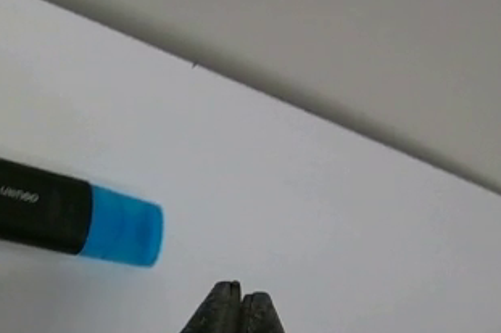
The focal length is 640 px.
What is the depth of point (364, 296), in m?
0.368
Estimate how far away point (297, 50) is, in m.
0.287
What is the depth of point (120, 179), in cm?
25.1
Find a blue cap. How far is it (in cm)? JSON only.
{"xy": [124, 234], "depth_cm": 23.2}
